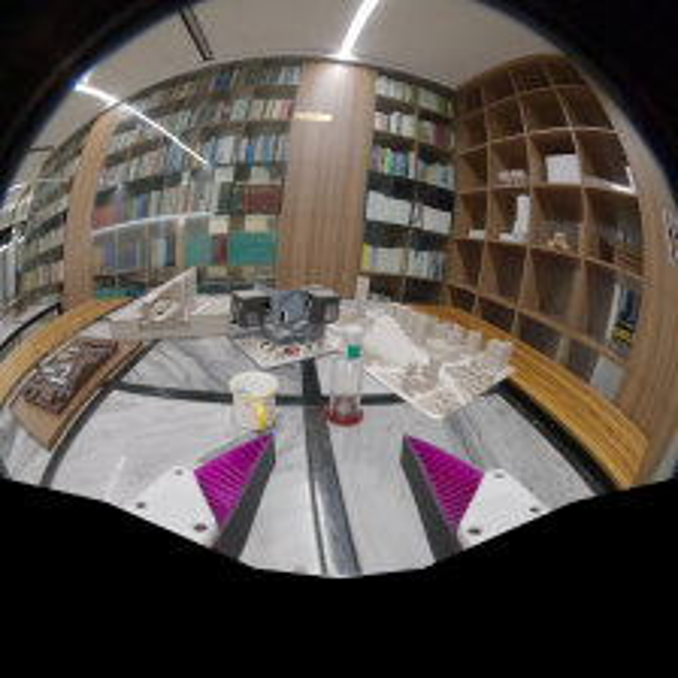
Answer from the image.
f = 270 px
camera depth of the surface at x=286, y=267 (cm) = 229
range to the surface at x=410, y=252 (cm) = 245
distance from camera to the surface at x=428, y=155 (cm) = 232
